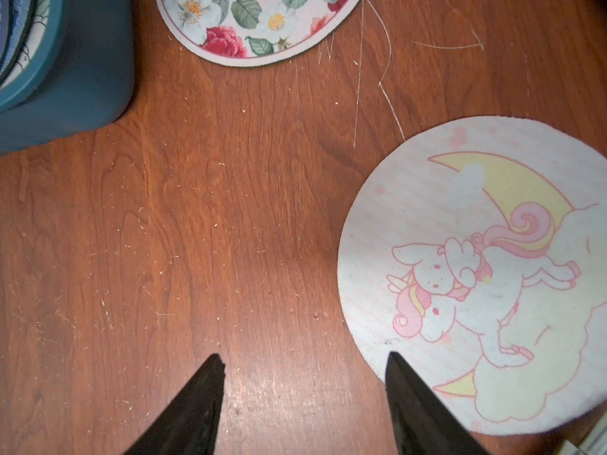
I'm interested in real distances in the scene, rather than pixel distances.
- How much distance lies between pixel [132, 341] and pixel [125, 163], point to point?
- 129 millimeters
- Which is nearer to the camera, would you say: pixel [164, 17] or pixel [464, 118]?
- pixel [464, 118]
- Using depth, how far is pixel [464, 118] from pixel [467, 50]?
- 41 millimeters
